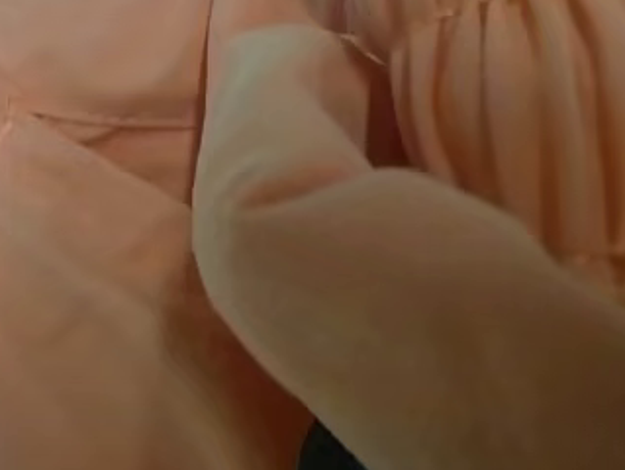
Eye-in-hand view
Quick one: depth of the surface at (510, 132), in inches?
2.7 in
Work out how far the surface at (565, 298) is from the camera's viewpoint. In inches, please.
2.9 in
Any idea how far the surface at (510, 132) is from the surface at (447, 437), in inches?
1.1 in
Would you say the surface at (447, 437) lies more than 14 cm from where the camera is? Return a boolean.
false
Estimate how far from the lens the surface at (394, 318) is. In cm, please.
7.3 cm
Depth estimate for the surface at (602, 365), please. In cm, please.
6.8 cm
